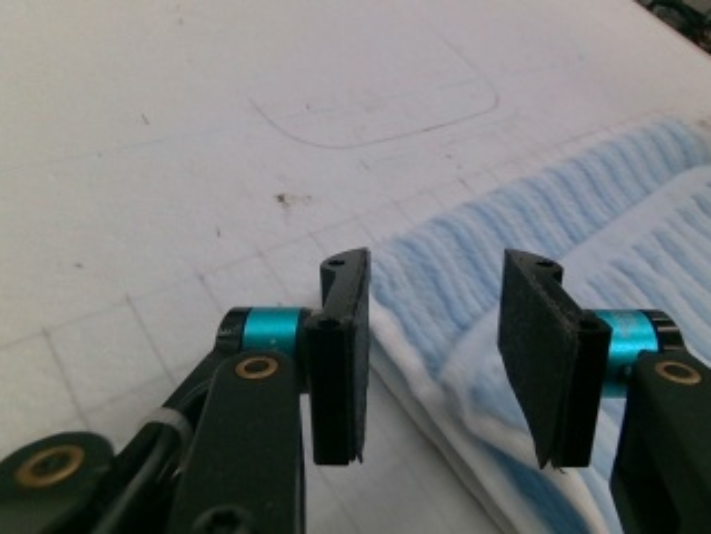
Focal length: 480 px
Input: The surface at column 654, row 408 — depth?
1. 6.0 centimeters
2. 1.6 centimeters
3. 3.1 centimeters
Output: 1
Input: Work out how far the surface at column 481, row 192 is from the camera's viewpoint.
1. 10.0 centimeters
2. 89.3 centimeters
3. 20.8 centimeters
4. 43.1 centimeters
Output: 3
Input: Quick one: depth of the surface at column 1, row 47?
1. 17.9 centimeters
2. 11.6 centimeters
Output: 1
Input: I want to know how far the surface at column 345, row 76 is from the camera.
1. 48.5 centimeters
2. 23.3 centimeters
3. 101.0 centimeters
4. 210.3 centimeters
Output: 2
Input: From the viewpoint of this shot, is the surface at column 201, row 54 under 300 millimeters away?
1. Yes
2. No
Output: 1
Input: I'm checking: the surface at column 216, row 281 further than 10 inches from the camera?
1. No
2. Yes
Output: 1
